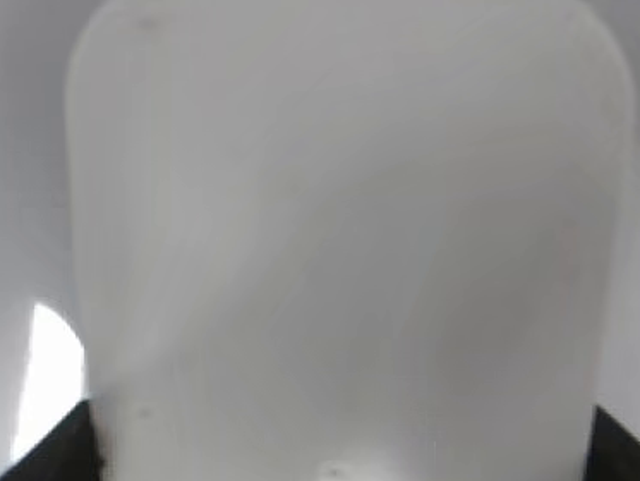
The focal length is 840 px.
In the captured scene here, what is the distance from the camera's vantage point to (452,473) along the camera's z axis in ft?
0.362

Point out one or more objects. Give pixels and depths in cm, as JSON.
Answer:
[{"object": "eraser", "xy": [345, 327], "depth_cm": 10.5}]

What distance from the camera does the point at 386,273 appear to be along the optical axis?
0.103 metres

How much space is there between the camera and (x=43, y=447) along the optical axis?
10.1cm

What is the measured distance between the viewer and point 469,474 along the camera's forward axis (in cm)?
11.1

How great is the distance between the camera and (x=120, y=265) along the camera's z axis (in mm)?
104

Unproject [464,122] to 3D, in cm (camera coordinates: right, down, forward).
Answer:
(1.7, -1.4, 9.8)

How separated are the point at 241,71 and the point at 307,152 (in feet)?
0.039

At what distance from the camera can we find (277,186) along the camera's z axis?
101 millimetres

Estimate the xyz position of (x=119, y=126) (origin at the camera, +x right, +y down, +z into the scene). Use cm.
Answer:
(-2.3, -1.3, 10.0)

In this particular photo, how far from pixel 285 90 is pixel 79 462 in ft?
0.162

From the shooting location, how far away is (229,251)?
103 mm

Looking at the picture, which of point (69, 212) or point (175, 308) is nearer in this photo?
point (175, 308)

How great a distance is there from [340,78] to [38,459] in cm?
5.6

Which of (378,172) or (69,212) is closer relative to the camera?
(378,172)

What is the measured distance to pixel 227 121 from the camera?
9.9cm
